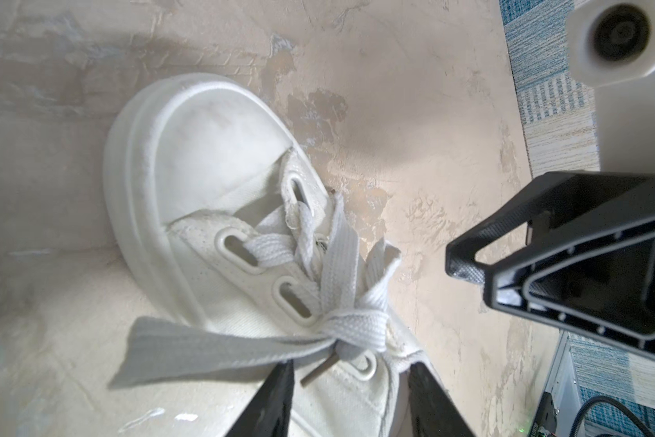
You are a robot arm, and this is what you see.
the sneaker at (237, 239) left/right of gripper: left
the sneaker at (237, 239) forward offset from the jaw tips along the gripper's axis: 3.8 cm
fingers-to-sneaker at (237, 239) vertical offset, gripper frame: up 3.3 cm
